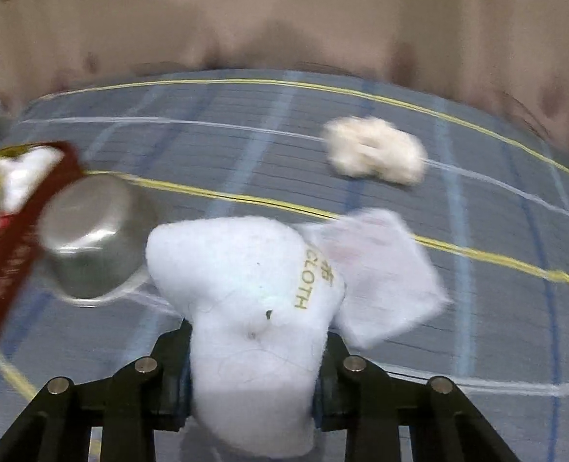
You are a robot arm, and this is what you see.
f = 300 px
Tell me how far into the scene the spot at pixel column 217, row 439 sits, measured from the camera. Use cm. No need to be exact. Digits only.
8
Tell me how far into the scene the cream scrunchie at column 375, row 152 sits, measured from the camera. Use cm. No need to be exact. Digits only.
25
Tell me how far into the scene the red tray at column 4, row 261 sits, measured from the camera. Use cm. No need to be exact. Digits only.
17
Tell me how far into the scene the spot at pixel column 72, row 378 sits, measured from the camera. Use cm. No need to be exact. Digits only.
14
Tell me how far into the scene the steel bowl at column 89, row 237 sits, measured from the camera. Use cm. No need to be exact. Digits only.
17
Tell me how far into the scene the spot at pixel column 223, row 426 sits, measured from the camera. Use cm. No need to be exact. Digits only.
7
